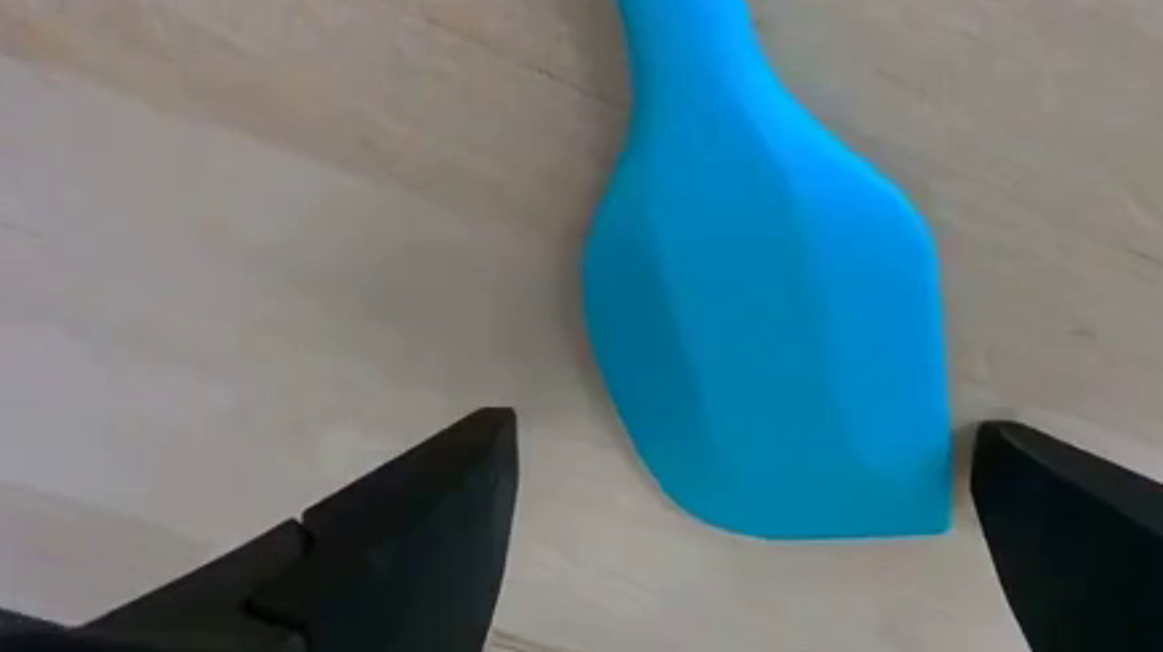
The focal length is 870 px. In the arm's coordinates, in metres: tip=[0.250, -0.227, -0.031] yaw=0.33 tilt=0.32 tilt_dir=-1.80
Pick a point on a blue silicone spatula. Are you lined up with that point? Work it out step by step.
Blue silicone spatula: at (759, 318)
Spot straight below the gripper: (746, 448)
Error right in the image ≈ 0.000 m
Error up in the image ≈ 0.021 m
Image right, in the arm's axes = (cos(yaw), sin(yaw)) = (cos(0.33), sin(0.33)) = (0.946, 0.324)
Image up, in the arm's axes = (-sin(yaw), cos(yaw)) = (-0.324, 0.946)
Move = error right × image right + error up × image up = 0.000 × (0.946, 0.324) + 0.021 × (-0.324, 0.946) = (-0.007, 0.020) m
New position = tip + move = (0.250, -0.227) + (-0.007, 0.020) = (0.243, -0.207) m
Distance to move = √((-0.007)² + 0.020²) = 0.021 m
Lined up (within 0.02 m)? 0.021 ≥ 0.02, so no
